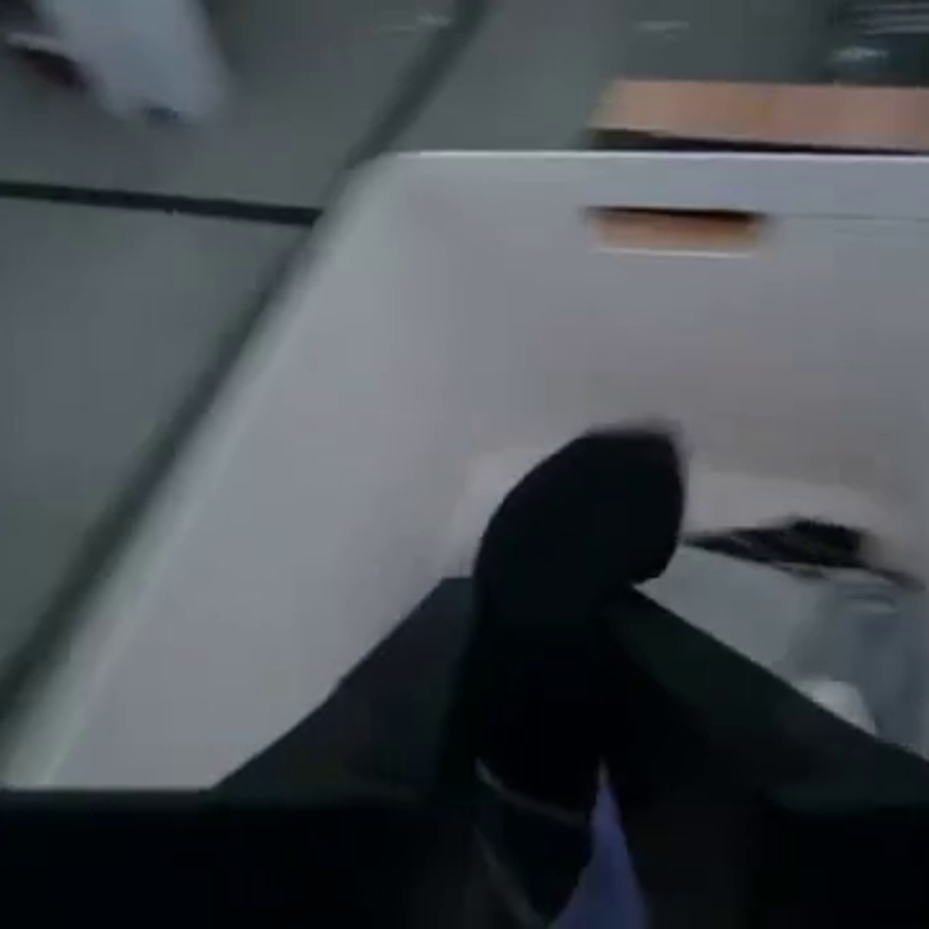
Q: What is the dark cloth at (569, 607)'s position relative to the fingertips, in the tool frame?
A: 0.1 centimeters right, 0.8 centimeters up and 1.1 centimeters back
